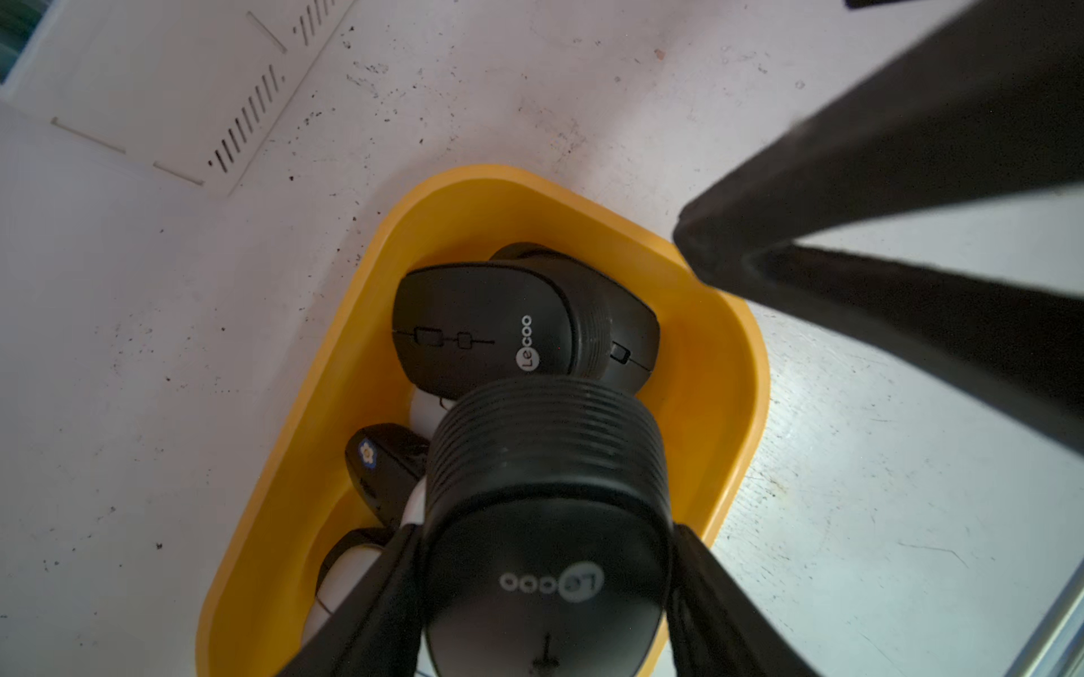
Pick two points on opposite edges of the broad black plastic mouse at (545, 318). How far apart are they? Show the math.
Physical size ≈ 12.2 cm
Opposite edges: (392, 324), (654, 315)
Size in pixels = √((654 − 392)² + (324 − 315)²) = 262 px
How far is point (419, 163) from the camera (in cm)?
21.5
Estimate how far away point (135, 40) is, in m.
0.151
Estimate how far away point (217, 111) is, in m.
0.189
